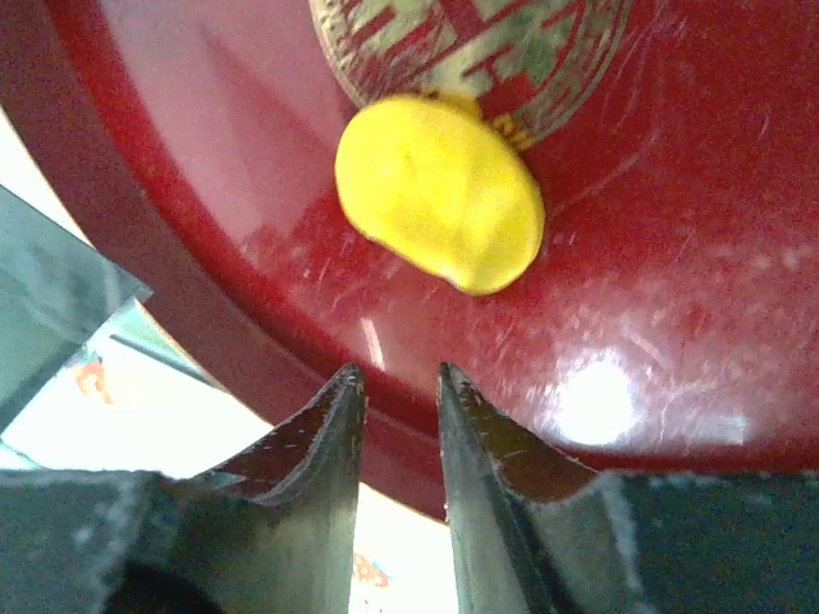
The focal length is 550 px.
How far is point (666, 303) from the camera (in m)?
0.127
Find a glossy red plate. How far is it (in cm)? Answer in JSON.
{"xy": [708, 338], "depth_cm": 12.6}
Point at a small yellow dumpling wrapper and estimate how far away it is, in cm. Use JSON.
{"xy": [437, 186], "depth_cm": 12.7}
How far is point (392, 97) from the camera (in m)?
0.127
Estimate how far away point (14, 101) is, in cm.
17.4
